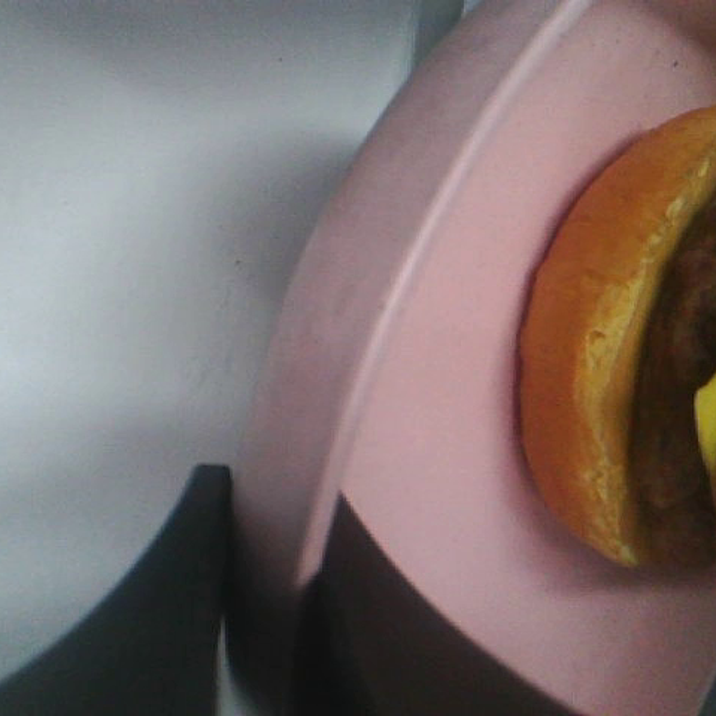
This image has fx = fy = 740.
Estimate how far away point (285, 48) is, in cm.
22.5
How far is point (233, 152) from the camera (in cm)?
21.9
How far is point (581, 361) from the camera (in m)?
0.130
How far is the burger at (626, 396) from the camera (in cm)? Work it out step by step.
Real size ≈ 7.8 cm
Opposite edges: (626, 149), (626, 566)
Size in pixels = 566 - 149 = 417 px
Distance = focal length × real size / size in pixels = 740 × 7.8 / 417 = 13.8 cm
